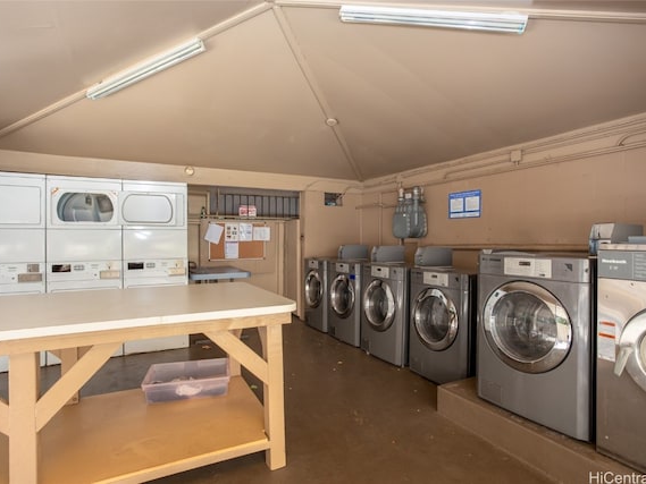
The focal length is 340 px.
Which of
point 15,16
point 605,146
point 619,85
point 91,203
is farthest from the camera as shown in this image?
point 91,203

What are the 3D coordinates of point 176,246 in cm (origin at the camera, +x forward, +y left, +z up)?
(391, 169, -5)

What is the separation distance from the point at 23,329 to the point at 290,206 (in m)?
4.53

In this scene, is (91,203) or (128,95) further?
(91,203)

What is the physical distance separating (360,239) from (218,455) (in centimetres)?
419

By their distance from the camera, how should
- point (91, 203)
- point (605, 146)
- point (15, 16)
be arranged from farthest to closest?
point (91, 203) → point (605, 146) → point (15, 16)

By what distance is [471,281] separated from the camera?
2.81 meters

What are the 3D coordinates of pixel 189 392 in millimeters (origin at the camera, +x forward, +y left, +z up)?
(2263, 895, -1008)

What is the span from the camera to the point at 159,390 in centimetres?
218

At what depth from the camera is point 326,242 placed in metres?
5.34

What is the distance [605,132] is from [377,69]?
188 centimetres

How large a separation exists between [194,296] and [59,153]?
311 centimetres

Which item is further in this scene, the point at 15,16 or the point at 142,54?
the point at 142,54

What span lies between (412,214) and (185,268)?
2.89m

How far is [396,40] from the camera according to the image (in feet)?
7.56

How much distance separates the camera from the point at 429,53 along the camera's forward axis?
2.39 meters

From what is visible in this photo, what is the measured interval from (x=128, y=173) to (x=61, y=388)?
11.0 feet

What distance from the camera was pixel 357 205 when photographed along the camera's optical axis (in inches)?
220

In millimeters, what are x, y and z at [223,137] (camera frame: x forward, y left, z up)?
(3797, 1119, 1169)

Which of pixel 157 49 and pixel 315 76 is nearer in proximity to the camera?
pixel 157 49

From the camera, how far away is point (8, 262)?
3.24 m

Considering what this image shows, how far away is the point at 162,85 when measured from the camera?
2.85m

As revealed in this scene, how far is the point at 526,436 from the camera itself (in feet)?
6.44
